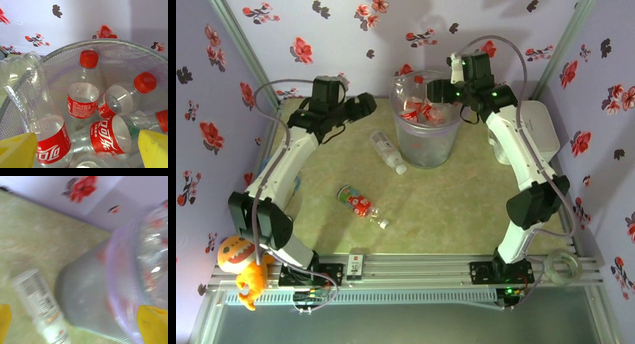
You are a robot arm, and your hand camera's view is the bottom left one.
Input: remaining fingertip advance to the white-label bottle at [42, 305]? I need it in cm.
Output: 14.2
Input: Is moving up or moving down in the wrist cam view what aims the gripper at the white-label bottle at [42, 305]?
Output: down
Input: Determine how far the end effector tips are from the bin at [86, 295]. I need it in cm.
Output: 18.1
Input: Sideways, where's the white-label bottle at [42, 305] compared to the fingertips? I need it in cm.
Output: 6.8 left
